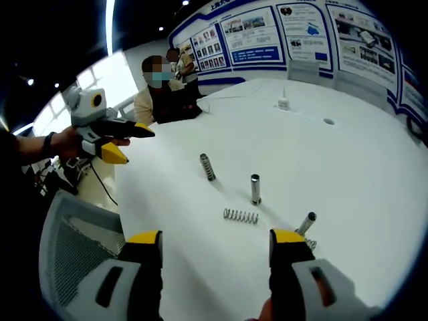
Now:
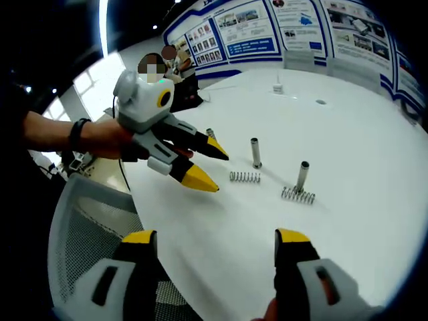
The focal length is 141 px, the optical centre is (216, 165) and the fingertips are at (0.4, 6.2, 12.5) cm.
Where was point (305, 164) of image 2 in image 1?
[312, 216]
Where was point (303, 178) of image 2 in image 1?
[307, 228]
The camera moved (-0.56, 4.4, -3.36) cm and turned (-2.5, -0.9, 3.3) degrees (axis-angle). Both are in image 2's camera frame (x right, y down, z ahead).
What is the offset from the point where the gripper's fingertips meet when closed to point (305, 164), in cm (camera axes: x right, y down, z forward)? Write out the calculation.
Same point in image 1: (312, 216)
Lens distortion: too large to triangulate
Depth: about 14.9 cm
Right of the camera: about 10.9 cm
Down from the camera: about -0.2 cm
From the fingertips = (right, down, depth) - fingertips = (10.9, -0.2, 14.9) - (0.4, 6.2, 12.5) = (10.5, -6.4, 2.4) cm
Is that point where the fingertips would close? no
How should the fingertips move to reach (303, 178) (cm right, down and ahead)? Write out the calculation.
Same point in image 1: (307, 228)
Lens distortion: too large to triangulate
Depth: about 16.0 cm
Right of the camera: about 11.6 cm
Down from the camera: about 1.7 cm
From the fingertips = (right, down, depth) - fingertips = (11.6, 1.7, 16.0) - (0.4, 6.2, 12.5) = (11.2, -4.5, 3.5) cm
Is that point where the fingertips would close? no
